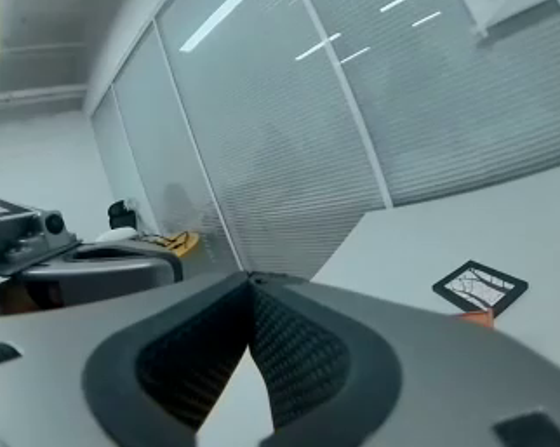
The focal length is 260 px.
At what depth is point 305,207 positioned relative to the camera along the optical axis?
1.343 m

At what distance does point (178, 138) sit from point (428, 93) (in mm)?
1577

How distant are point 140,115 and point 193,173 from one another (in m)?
0.828

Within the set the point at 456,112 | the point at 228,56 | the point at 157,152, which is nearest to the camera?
the point at 456,112

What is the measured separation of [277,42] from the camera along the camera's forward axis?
3.300 ft

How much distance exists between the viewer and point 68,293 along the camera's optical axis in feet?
0.489

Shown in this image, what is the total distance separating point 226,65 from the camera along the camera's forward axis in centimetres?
121.6

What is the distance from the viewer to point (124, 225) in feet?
8.963

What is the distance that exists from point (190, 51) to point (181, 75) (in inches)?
7.26

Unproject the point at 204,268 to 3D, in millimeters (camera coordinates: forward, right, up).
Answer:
(2230, -627, -399)

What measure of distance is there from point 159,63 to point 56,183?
7.562 feet

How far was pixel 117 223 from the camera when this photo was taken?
2.762 meters

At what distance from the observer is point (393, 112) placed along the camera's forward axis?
0.909m

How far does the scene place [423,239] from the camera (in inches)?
29.38

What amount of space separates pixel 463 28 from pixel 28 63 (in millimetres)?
4230

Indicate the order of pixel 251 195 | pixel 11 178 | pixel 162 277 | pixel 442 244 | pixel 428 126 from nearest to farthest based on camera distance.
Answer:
1. pixel 162 277
2. pixel 442 244
3. pixel 428 126
4. pixel 251 195
5. pixel 11 178

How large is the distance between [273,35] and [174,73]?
0.853m

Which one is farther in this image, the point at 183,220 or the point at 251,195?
the point at 183,220

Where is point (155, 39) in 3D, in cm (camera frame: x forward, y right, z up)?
(144.2, -89.8, 129.3)

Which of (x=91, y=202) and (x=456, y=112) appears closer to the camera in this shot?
(x=456, y=112)

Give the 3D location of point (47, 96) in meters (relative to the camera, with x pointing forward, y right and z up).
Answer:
(2.122, -2.723, 1.308)

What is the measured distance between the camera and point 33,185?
2421 mm

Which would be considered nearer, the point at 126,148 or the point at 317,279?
the point at 317,279
